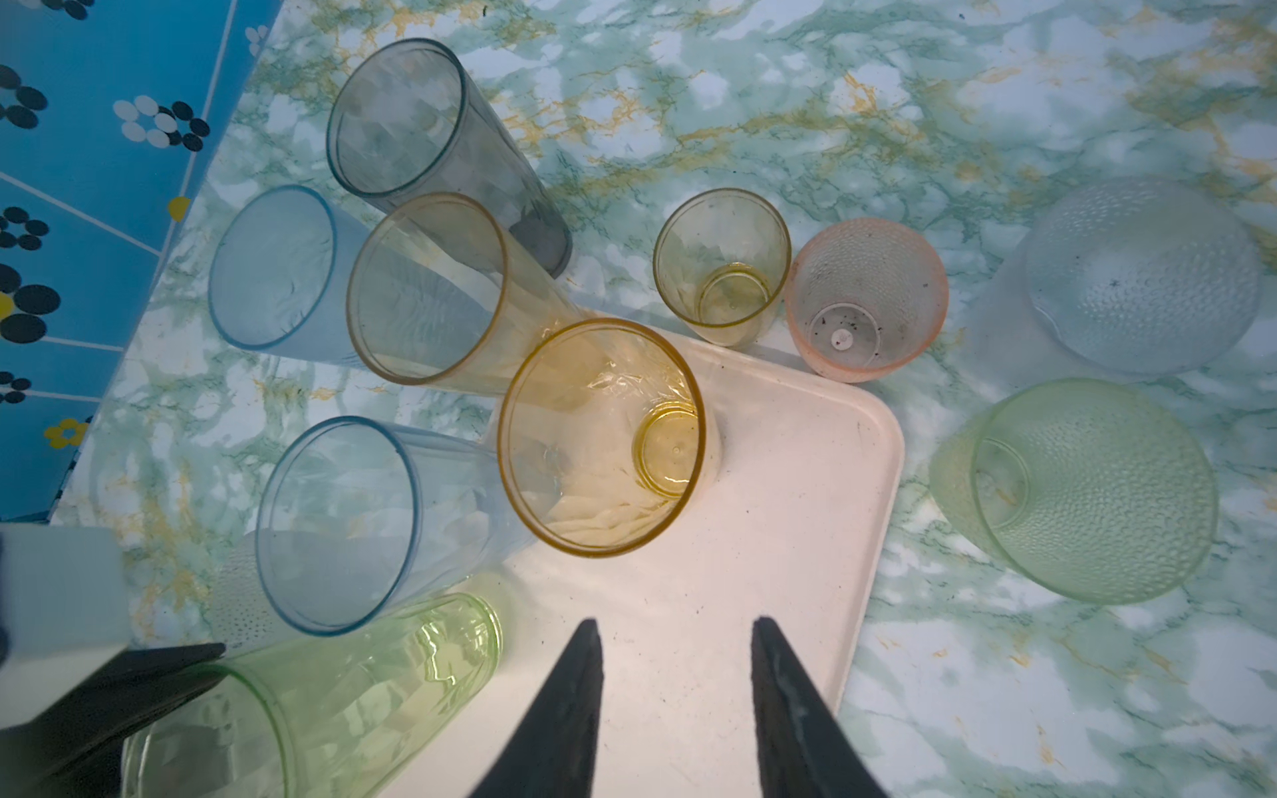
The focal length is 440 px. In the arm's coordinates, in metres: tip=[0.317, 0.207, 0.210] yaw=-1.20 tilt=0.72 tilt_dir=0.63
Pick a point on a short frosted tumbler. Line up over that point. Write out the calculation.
Short frosted tumbler: at (290, 245)
Spot straight below the gripper: (737, 544)
Error right in the picture ≈ -0.244 m
Error up in the picture ≈ 0.160 m
Picture right, in the arm's axes = (cos(yaw), sin(yaw)) = (cos(-1.20), sin(-1.20)) = (0.362, -0.932)
Picture up, in the arm's axes = (-sin(yaw), cos(yaw)) = (0.932, 0.362)
Move = error right · picture right + error up · picture up = -0.244 · (0.362, -0.932) + 0.160 · (0.932, 0.362) = (0.061, 0.285) m
New position = tip + move = (0.317, 0.207) + (0.061, 0.285) = (0.378, 0.492) m
Length of the move = √(0.061² + 0.285²) = 0.291 m
Lined up already (within 0.02 m)? 0.291 ≥ 0.02, so no
